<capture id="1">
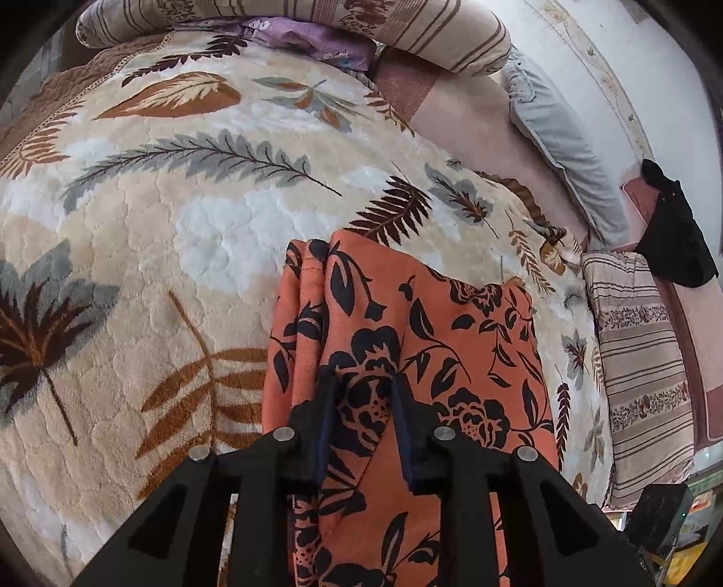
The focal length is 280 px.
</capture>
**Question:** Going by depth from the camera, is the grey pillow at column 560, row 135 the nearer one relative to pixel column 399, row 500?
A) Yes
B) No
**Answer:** B) No

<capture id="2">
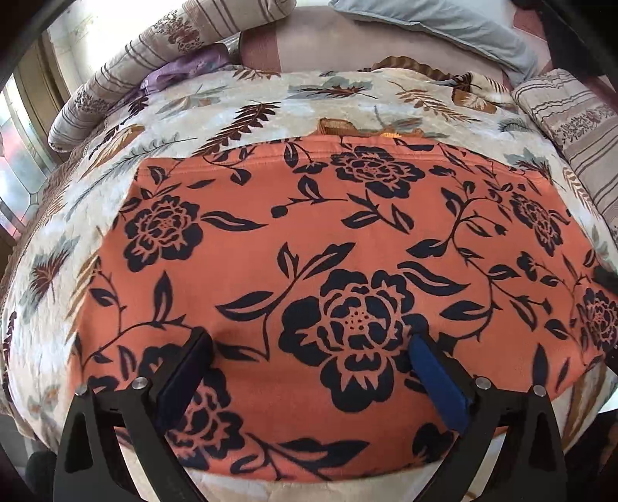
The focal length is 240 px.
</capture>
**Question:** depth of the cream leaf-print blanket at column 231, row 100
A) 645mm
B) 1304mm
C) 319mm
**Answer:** C) 319mm

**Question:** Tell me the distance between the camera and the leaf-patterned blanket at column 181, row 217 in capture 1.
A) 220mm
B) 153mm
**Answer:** B) 153mm

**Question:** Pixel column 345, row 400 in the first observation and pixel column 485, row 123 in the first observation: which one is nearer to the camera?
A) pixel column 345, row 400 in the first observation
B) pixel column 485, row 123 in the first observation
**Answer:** A) pixel column 345, row 400 in the first observation

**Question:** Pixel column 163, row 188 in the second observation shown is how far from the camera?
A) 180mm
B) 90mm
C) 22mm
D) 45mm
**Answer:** A) 180mm

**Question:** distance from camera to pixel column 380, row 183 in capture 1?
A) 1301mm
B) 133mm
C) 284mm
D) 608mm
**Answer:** C) 284mm

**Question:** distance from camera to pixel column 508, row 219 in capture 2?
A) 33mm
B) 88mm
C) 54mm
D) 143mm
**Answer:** D) 143mm

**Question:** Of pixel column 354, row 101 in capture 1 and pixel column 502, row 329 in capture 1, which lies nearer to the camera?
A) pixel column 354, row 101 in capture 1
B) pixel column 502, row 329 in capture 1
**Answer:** B) pixel column 502, row 329 in capture 1

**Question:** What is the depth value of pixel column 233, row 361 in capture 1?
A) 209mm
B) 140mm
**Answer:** B) 140mm

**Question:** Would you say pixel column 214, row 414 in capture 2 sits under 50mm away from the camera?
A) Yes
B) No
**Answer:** B) No

